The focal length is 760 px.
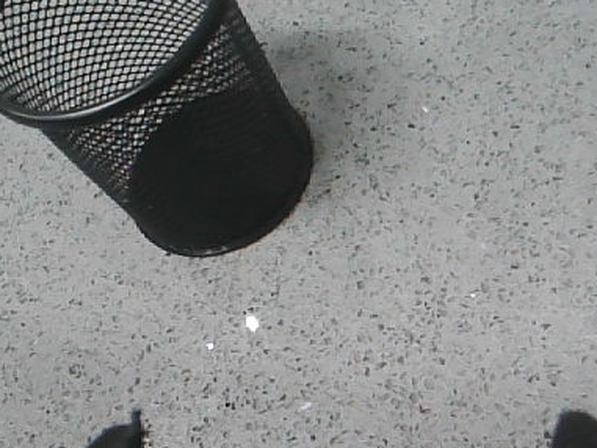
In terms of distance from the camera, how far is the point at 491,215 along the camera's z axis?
0.920 feet

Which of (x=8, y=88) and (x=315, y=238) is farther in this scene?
(x=315, y=238)

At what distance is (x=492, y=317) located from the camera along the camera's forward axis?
26.1 cm

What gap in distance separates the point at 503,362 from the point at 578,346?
2.5 cm

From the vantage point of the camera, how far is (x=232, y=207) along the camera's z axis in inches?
11.53

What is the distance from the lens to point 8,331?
0.33m

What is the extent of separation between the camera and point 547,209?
10.81 inches

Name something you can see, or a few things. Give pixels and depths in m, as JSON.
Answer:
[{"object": "bucket", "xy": [143, 82], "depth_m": 0.229}]

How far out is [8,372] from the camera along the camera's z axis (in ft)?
1.03

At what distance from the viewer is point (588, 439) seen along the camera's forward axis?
3.86 inches

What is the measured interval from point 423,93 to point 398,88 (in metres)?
0.01

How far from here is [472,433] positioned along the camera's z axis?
0.24m

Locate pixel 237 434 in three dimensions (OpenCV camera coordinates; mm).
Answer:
(-22, 74, 270)

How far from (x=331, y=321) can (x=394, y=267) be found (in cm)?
3.1

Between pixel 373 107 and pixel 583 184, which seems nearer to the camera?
pixel 583 184

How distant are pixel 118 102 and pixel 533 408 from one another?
159mm

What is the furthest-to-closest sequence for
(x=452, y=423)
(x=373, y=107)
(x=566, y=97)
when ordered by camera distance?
(x=373, y=107)
(x=566, y=97)
(x=452, y=423)

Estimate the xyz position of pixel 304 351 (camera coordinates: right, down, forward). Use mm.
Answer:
(2, 46, 277)
